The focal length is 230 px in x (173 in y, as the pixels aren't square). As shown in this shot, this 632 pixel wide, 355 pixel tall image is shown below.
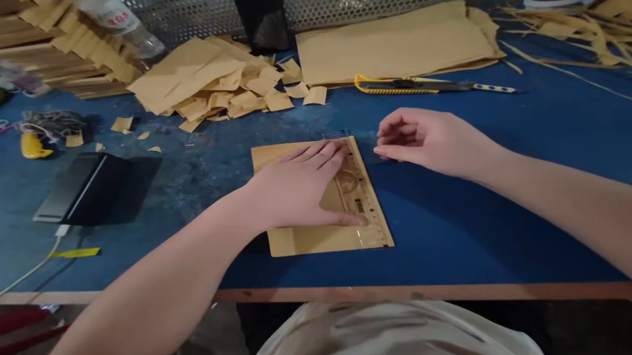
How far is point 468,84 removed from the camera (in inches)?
13.31

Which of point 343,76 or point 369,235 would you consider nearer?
point 369,235

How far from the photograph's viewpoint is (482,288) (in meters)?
0.246

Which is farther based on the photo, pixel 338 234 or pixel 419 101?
pixel 419 101

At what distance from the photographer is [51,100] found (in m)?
0.429

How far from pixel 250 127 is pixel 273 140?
0.181 feet

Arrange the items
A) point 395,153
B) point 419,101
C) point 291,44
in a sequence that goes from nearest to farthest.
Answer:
point 395,153 → point 419,101 → point 291,44

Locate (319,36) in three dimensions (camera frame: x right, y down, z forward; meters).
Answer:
(0.007, -0.360, 0.408)

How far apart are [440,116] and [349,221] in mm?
173

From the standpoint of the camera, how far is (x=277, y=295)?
0.841ft

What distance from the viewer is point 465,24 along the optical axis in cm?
37.2

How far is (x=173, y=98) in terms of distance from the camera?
1.132 feet

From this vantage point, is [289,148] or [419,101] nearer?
[289,148]

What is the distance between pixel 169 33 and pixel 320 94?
0.380 meters

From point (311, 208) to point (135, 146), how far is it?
34.4 centimetres

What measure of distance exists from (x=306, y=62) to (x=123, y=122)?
0.366 m

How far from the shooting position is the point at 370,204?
0.921 ft

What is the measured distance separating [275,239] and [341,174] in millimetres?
133

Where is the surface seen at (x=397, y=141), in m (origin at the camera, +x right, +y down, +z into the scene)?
(0.098, -0.059, 0.283)

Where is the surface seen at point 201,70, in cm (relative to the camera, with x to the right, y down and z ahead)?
(-20.3, -25.1, 36.0)

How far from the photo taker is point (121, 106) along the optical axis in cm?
40.4

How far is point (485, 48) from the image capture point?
351mm

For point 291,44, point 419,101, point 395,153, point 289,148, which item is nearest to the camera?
point 395,153
